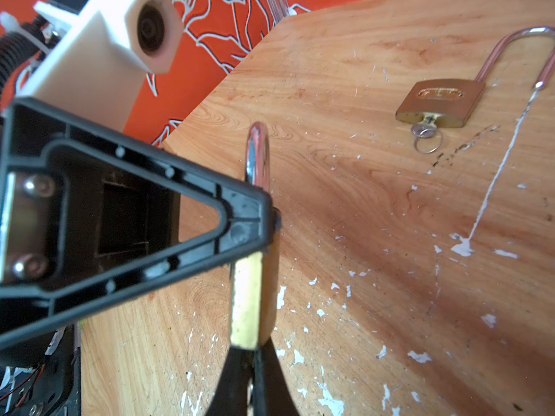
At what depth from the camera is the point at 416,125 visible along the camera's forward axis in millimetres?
243

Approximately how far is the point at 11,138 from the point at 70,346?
0.368 meters

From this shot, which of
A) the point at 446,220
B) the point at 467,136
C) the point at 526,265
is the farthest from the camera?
the point at 467,136

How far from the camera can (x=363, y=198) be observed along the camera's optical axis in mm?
233

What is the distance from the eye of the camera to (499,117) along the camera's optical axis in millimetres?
223

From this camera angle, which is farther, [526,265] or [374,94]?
[374,94]

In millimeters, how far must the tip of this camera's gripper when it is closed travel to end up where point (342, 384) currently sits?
109

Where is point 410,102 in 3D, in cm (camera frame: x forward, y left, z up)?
(25.4, -13.5, 10.2)

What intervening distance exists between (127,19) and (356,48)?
0.382 m

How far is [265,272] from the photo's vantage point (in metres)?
0.072

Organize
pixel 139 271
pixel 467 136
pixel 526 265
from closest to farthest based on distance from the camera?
pixel 139 271
pixel 526 265
pixel 467 136

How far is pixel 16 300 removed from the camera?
5.6 centimetres

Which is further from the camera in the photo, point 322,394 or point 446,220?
point 446,220

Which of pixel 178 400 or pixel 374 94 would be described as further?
pixel 374 94

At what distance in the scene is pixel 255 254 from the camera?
70mm

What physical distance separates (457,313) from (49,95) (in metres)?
0.244

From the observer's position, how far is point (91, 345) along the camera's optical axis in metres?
0.276

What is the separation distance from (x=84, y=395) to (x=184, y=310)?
0.144m

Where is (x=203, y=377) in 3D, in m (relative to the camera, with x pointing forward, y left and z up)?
(0.203, 0.066, -0.139)

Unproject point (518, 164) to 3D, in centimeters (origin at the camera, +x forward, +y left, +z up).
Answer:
(19.7, -17.9, 3.1)

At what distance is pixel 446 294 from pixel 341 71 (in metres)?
0.315

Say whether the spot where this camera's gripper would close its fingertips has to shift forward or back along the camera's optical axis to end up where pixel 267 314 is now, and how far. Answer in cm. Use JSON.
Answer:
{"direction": "back", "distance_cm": 2.1}

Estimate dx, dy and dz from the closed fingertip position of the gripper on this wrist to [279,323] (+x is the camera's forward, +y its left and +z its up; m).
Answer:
(0.107, -0.013, -0.044)

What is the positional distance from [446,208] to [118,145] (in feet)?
0.738

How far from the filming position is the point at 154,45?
4.18 inches

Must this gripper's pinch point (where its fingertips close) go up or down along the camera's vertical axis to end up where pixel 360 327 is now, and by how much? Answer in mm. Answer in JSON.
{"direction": "down", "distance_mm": 33}

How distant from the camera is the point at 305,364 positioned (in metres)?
0.180
